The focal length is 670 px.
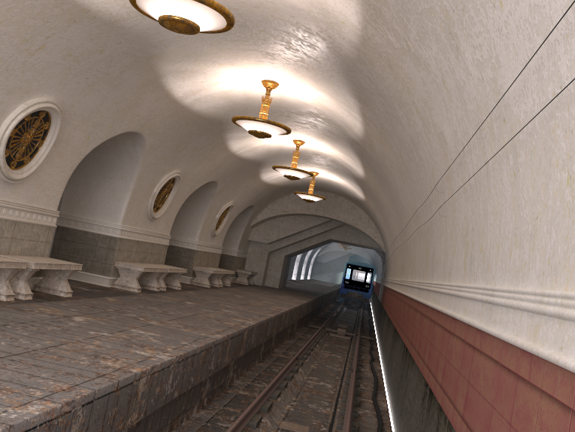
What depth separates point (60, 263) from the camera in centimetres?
945

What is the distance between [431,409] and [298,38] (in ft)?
15.4

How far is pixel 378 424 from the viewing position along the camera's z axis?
1007 centimetres

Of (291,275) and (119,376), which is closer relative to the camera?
(119,376)

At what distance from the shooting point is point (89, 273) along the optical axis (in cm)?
1302

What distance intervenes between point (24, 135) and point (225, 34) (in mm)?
2964

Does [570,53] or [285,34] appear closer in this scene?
[570,53]

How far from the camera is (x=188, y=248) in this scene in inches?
748

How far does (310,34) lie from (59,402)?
5309 mm

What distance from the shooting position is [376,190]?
1608cm

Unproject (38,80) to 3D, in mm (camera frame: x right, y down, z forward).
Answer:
(-3091, -1677, 8260)

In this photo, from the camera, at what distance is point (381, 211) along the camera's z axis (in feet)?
59.7

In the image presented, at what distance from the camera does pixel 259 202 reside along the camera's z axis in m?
23.9

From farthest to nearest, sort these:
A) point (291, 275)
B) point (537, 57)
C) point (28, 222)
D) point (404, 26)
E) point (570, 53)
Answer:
point (291, 275) > point (28, 222) > point (404, 26) > point (537, 57) > point (570, 53)

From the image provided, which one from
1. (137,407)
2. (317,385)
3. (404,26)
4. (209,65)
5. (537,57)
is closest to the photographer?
(537,57)

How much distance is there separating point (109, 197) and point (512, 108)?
10800 millimetres

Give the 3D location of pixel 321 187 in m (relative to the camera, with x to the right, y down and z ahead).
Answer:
(1.23, -1.03, 24.20)

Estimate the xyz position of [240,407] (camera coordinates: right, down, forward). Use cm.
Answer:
(-68, 274, 962)

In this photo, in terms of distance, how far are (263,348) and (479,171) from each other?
10574mm

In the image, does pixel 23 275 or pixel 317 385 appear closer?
pixel 23 275

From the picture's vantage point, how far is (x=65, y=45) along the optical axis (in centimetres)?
804

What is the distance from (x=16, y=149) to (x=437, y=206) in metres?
5.45

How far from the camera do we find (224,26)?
6.38m
